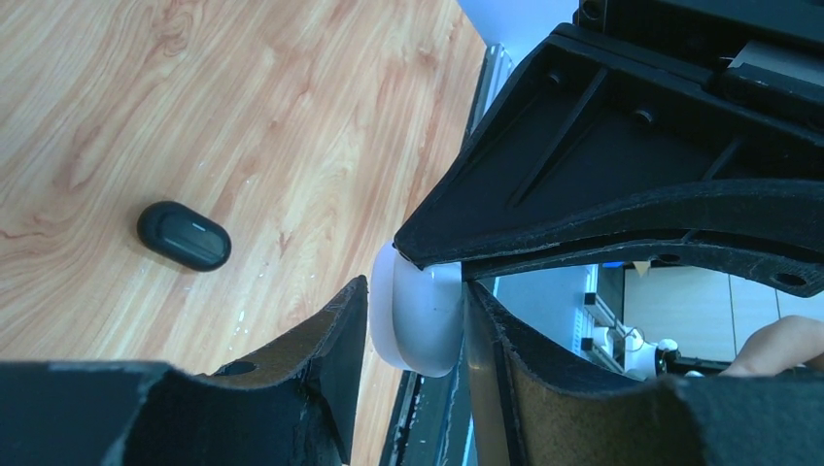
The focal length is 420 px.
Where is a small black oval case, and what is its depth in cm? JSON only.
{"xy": [179, 233], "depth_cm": 29.9}
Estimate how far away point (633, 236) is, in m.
0.123
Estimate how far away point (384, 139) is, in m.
0.510
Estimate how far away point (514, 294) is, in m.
0.717
